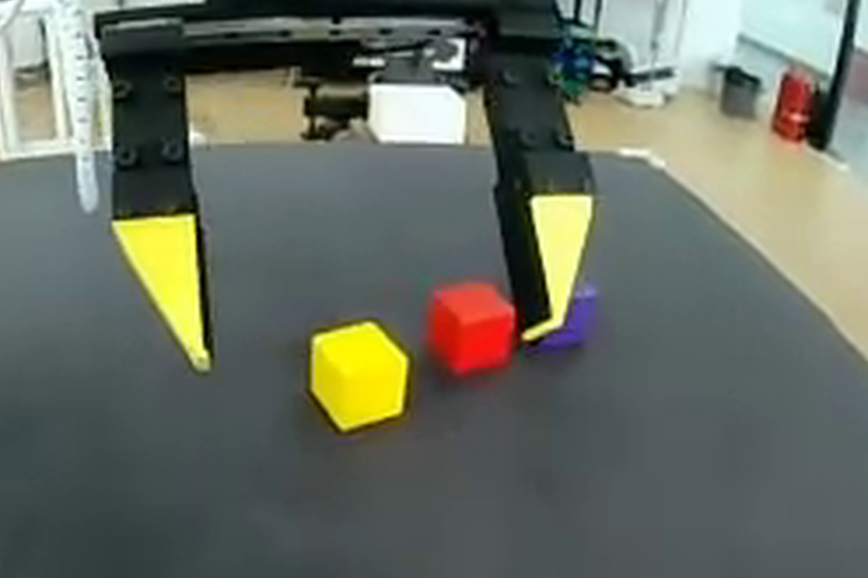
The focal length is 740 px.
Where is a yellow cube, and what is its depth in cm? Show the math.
Pixel: (358, 373)
Endpoints: (360, 324), (360, 425)
Apparent size = 425 - 324 = 101 px
Actual size ≈ 4.3 cm
Depth = focal length × actual size / apparent size = 740 × 4.3 / 101 = 31.5 cm
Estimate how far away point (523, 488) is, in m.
0.29
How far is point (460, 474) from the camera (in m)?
0.29
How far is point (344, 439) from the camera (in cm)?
30.9
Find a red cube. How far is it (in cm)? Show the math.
Pixel: (474, 327)
Endpoints: (472, 285), (472, 373)
Apparent size = 373 - 285 = 88 px
Actual size ≈ 4.2 cm
Depth = focal length × actual size / apparent size = 740 × 4.2 / 88 = 35.3 cm
